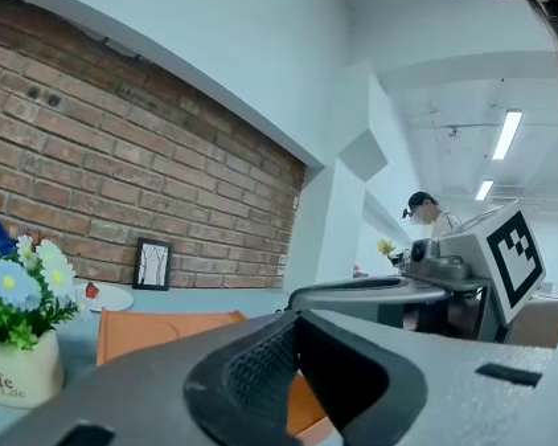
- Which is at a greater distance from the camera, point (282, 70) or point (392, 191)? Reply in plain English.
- Of point (282, 70) and point (392, 191), the more remote from the camera is point (392, 191).
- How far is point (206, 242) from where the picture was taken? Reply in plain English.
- The camera is separated from point (206, 242) by 0.723 metres.
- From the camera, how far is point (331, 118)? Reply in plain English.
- The estimated depth of point (331, 118) from the camera is 1.024 metres.
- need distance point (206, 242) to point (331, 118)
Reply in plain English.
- The real-world distance between point (206, 242) and point (331, 118) is approximately 0.920 metres.
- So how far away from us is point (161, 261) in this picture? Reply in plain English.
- The estimated depth of point (161, 261) from the camera is 0.591 metres.
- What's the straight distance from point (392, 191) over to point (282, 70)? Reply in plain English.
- The distance from point (392, 191) to point (282, 70) is 1.734 metres.
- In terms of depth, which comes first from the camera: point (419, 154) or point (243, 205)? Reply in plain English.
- Between point (419, 154) and point (243, 205), the one more in the foreground is point (243, 205).
